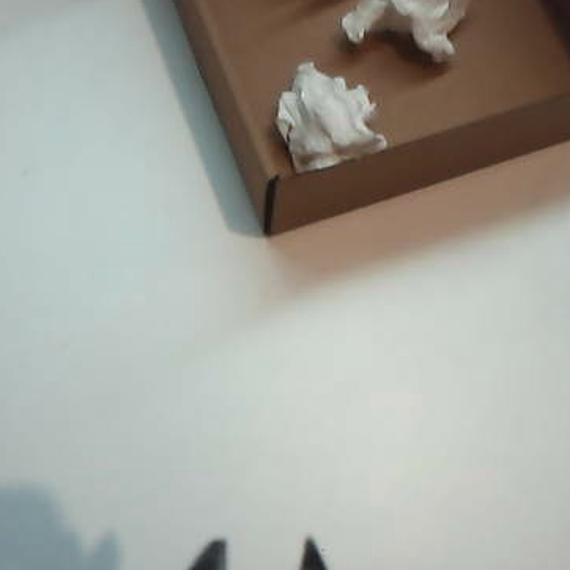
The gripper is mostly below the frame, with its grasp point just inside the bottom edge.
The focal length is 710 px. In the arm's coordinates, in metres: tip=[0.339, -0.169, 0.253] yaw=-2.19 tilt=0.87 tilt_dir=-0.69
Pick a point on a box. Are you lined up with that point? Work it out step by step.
Box: at (564, 40)
Where the gripper would land if it went straight down: (259, 558)
Offset right in the image ≈ 0.151 m
Offset up in the image ≈ 0.269 m
Image right, in the arm's axes = (cos(yaw), sin(yaw)) = (cos(-2.19), sin(-2.19)) = (-0.580, -0.814)
Image up, in the arm's axes = (-sin(yaw), cos(yaw)) = (0.814, -0.580)
Move = offset right * image right + offset up * image up = 0.151 * (-0.580, -0.814) + 0.269 * (0.814, -0.580) = (0.131, -0.279) m
Target = tip + move = (0.339, -0.169) + (0.131, -0.279) = (0.470, -0.448) m
Length of the move = sqrt(0.131^2 + (-0.279)^2) = 0.308 m
Lined up (within 0.02 m)? 0.308 >= 0.02, so no
